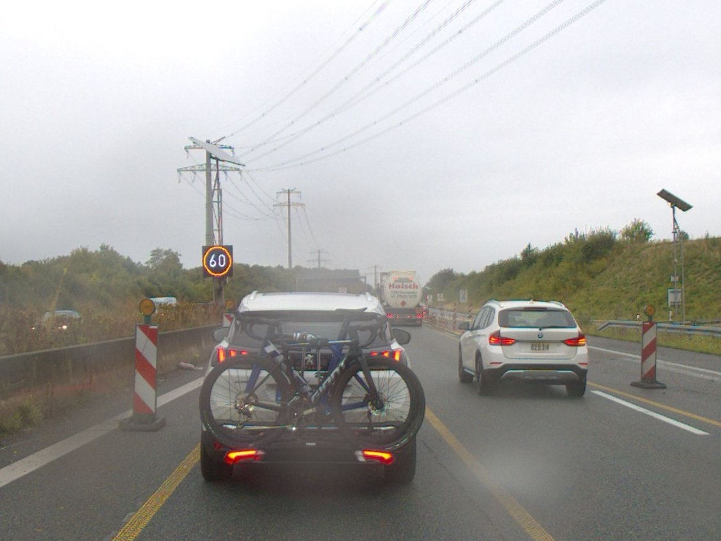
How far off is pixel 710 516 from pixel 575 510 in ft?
3.19

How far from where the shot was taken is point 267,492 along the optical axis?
7648 millimetres

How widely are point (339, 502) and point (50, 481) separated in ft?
9.25

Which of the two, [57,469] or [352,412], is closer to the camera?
[352,412]

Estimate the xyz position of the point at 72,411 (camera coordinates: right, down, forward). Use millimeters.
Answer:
(-3862, 1808, 13719)

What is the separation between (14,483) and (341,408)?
2926mm

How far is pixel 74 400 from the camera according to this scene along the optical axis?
1403 cm

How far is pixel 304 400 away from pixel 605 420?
23.5ft

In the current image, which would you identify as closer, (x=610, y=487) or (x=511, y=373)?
(x=610, y=487)

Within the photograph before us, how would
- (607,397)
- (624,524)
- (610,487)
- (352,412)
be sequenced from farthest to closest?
1. (607,397)
2. (610,487)
3. (352,412)
4. (624,524)

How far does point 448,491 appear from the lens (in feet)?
27.6

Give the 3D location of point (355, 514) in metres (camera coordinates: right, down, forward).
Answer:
(-0.04, 1.66, 7.34)

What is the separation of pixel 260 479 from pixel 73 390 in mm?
7840

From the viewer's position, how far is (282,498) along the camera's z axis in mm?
7261

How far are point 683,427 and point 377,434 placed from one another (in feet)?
20.6

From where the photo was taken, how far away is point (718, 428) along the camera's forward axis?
12.8 m

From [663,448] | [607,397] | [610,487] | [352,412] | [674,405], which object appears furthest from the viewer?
[607,397]

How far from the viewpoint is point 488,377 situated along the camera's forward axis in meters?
16.4

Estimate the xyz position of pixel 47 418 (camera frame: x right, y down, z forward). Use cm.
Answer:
(-384, 173, 1253)

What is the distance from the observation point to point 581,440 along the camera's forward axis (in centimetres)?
1145

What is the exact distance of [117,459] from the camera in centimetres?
976

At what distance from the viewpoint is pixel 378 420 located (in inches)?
313

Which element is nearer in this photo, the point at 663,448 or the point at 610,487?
the point at 610,487
